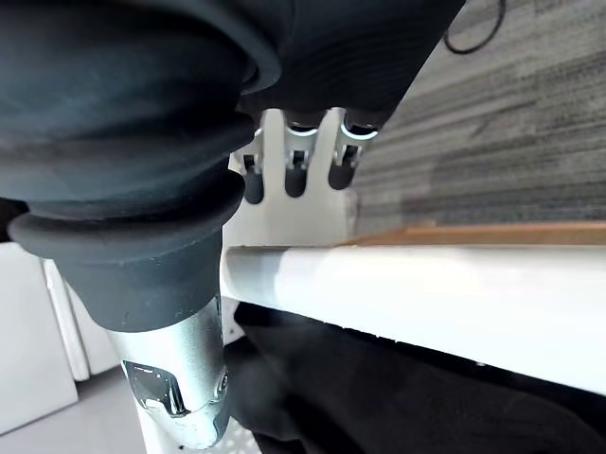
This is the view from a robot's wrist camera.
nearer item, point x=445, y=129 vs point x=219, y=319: point x=219, y=319
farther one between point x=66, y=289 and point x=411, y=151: point x=411, y=151
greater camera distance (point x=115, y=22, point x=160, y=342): point x=160, y=342
